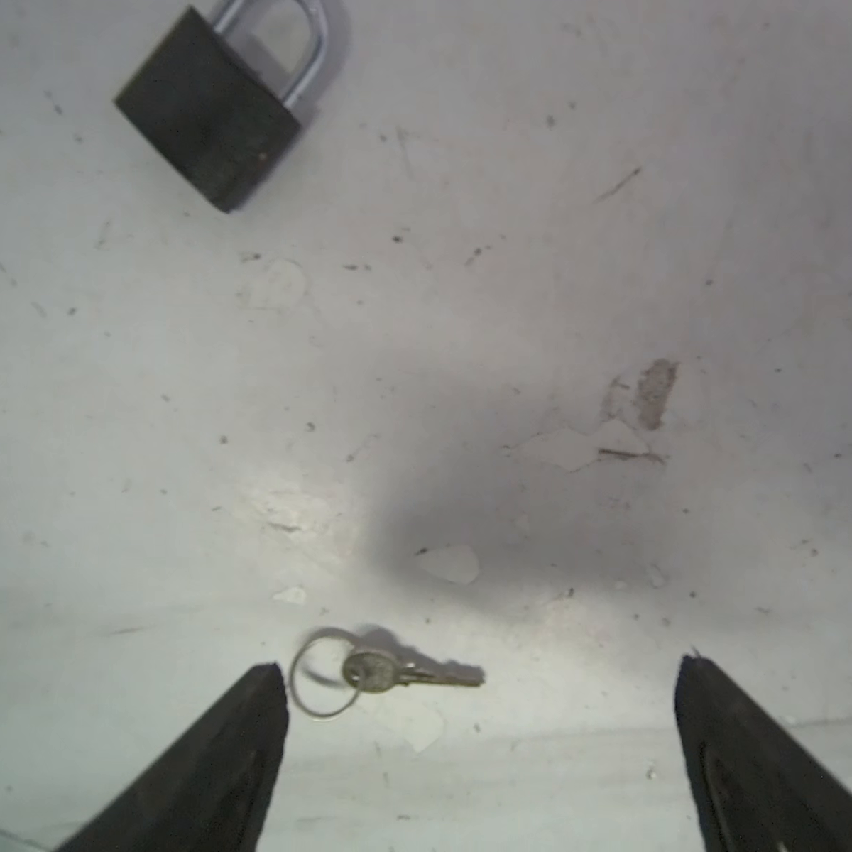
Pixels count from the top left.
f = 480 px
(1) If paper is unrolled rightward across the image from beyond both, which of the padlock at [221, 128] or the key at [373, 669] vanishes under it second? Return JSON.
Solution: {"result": "the key"}
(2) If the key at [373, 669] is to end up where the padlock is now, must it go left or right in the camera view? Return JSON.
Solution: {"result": "left"}
